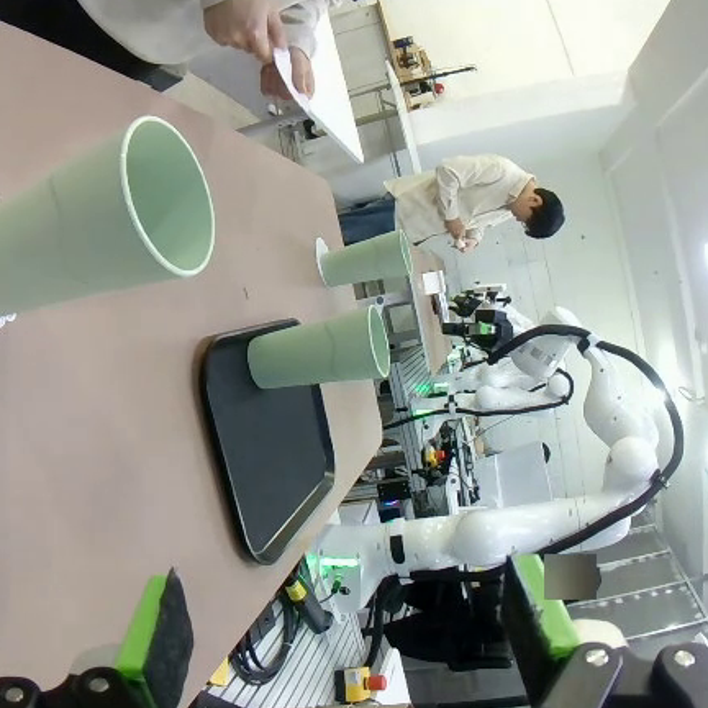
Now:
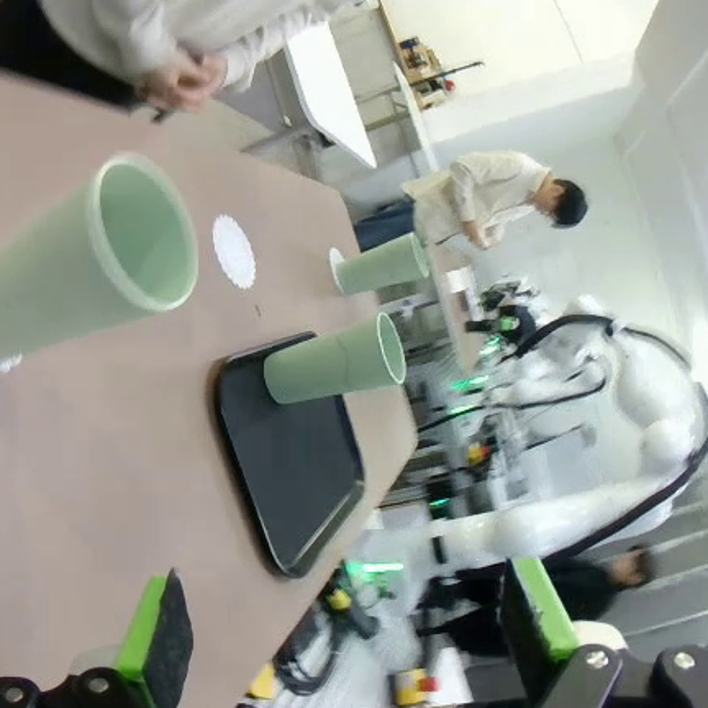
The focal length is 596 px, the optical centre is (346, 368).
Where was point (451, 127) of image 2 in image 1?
[438, 129]
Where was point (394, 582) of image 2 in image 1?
[348, 578]
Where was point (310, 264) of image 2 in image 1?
[297, 252]
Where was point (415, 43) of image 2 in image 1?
[408, 43]
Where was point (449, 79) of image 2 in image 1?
[440, 82]
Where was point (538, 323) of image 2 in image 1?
[516, 330]
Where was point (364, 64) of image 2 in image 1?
[358, 59]
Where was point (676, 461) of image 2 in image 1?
[641, 478]
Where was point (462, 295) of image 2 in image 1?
[434, 298]
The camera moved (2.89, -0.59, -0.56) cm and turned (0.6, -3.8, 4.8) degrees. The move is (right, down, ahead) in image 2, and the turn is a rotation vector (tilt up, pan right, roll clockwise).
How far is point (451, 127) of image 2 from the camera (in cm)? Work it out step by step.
Same point in image 1: (438, 129)
Lens distortion: too large to triangulate
Depth by eye ≈ 398.5 cm
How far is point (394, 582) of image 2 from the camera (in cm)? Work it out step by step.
Same point in image 1: (348, 578)
Lens distortion: too large to triangulate
Depth by eye ≈ 115.0 cm
